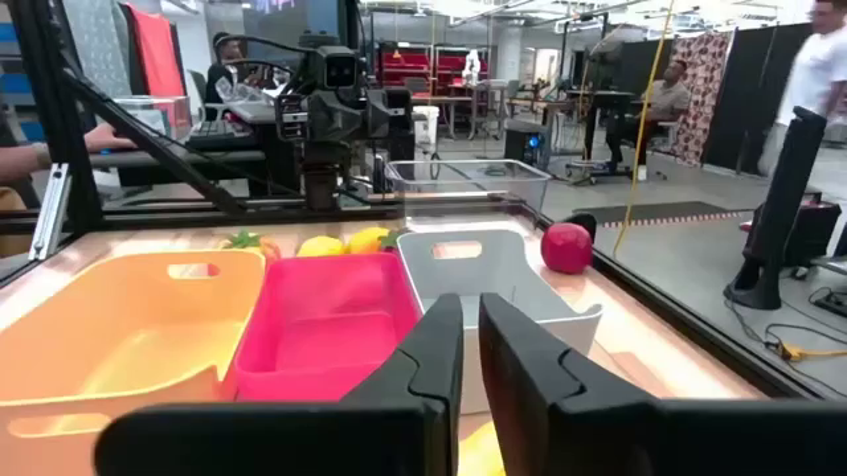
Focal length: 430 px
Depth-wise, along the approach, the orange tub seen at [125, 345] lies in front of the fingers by 22.6 cm.
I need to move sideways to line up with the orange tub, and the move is 28.2 cm left.
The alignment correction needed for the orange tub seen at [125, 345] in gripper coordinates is 28.2 cm left and 16.5 cm down.
